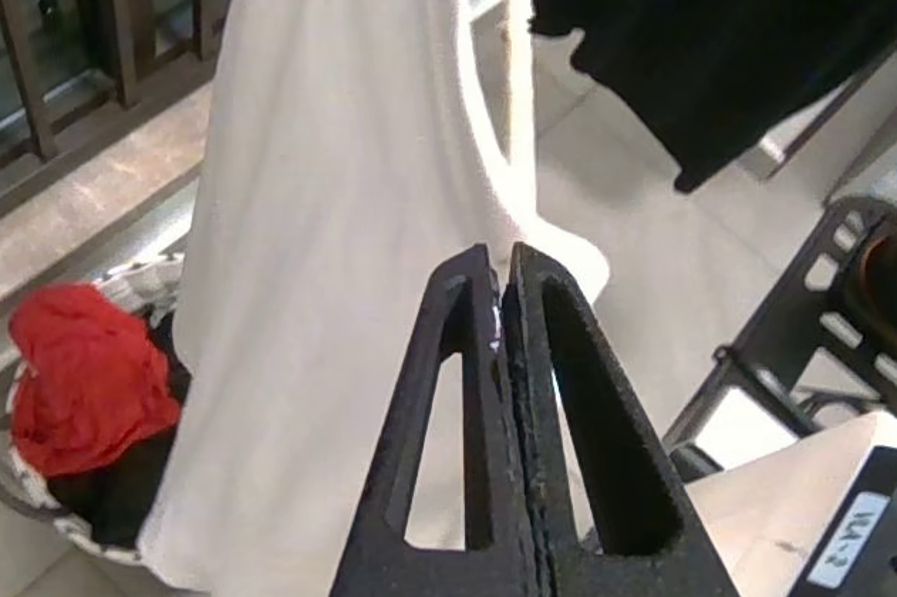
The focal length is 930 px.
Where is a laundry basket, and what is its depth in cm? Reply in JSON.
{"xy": [140, 283], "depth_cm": 109.5}
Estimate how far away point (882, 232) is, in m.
0.666
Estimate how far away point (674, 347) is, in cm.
153.9
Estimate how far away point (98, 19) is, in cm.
109.8
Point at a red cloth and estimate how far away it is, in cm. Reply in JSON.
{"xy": [95, 404], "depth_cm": 99.2}
